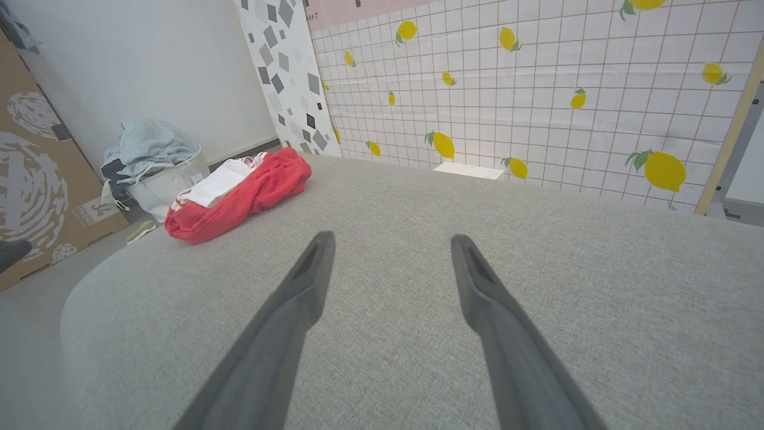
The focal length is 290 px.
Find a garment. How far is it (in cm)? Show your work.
Position in the image: (194, 223)
Opposite edges: (168, 232), (306, 162)
Apparent size = √((306 - 168)² + (232 - 162)²) = 155 px
Actual size ≈ 21.6 cm
Distance from the camera = focal length × actual size / apparent size = 290 × 21.6 / 155 = 40.4 cm
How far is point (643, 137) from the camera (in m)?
0.65
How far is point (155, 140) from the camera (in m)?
1.30
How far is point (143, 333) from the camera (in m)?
0.28
